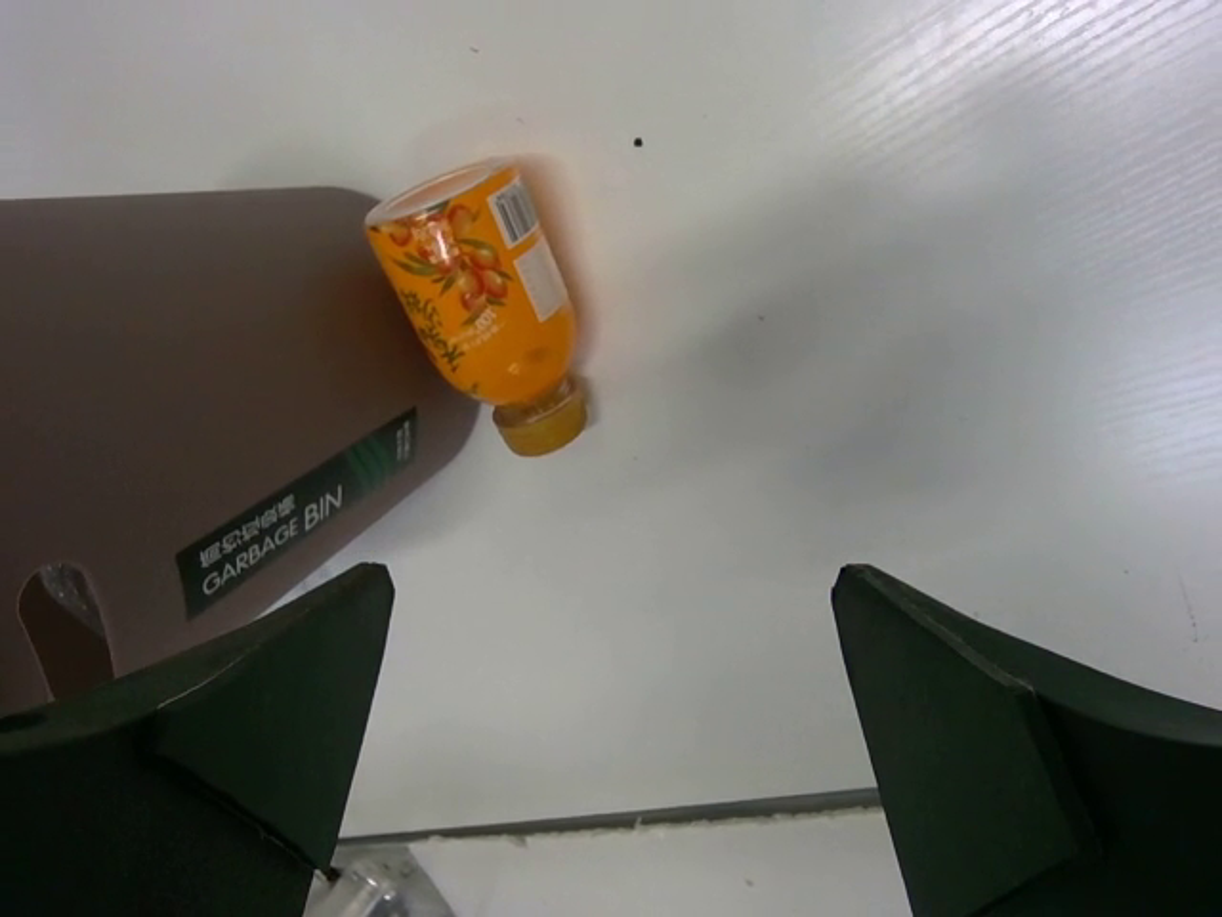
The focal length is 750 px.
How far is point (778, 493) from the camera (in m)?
0.332
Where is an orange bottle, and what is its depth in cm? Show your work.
Location: (461, 243)
Opposite edges: (425, 345), (564, 282)
Size in pixels = sqrt((564 - 425)**2 + (345 - 282)**2) = 153 px
Real size ~ 6.0 cm
Distance = focal length * real size / size in pixels = 750 * 6.0 / 153 = 29.4 cm
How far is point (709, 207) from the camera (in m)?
0.293
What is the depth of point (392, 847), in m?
0.603
